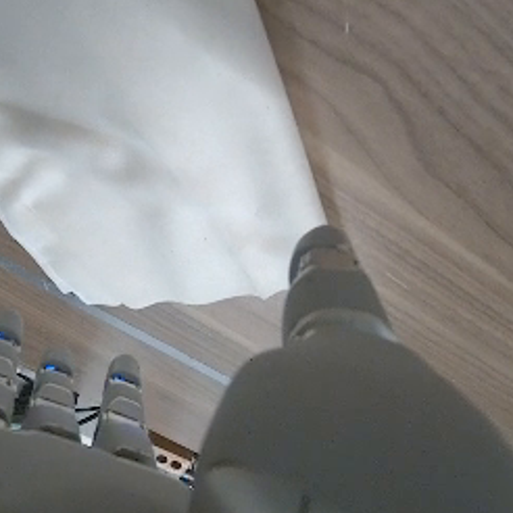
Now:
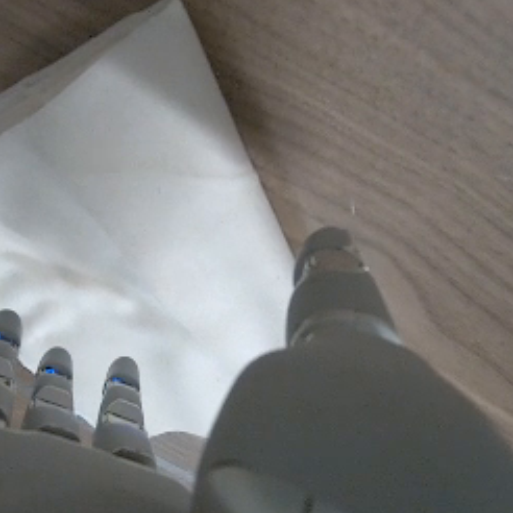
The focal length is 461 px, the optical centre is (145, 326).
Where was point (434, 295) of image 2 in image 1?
[423, 128]
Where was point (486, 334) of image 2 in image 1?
[470, 171]
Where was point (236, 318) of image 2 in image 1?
[227, 166]
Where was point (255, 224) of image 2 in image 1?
[246, 44]
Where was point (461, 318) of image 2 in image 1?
[447, 153]
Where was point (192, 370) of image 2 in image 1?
[181, 228]
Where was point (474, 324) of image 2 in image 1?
[459, 160]
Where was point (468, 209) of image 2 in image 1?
[463, 20]
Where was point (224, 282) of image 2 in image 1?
[213, 118]
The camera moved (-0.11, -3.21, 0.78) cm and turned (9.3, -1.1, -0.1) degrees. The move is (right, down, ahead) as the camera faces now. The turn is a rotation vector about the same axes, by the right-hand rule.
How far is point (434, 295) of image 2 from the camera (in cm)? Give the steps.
In image 1: (423, 128)
Lens distortion: small, but non-square pixels can throw off triangulation
Depth ≈ 19.1 cm
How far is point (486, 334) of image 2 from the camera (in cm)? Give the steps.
In image 1: (470, 171)
Lens distortion: small, but non-square pixels can throw off triangulation
Depth ≈ 19.7 cm
